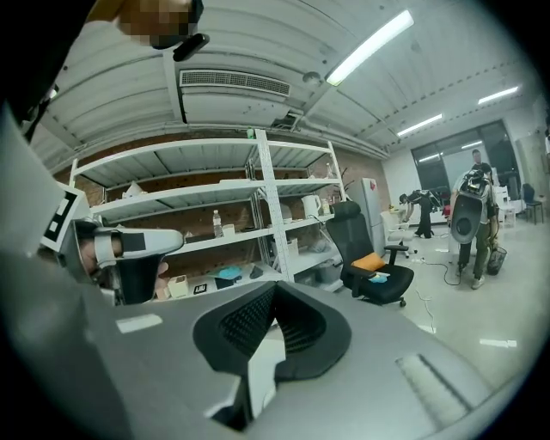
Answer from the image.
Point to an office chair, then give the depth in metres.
389,287, 0.65 m
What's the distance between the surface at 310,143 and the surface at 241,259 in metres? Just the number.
2.33
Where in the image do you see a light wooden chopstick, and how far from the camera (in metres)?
Light wooden chopstick not found
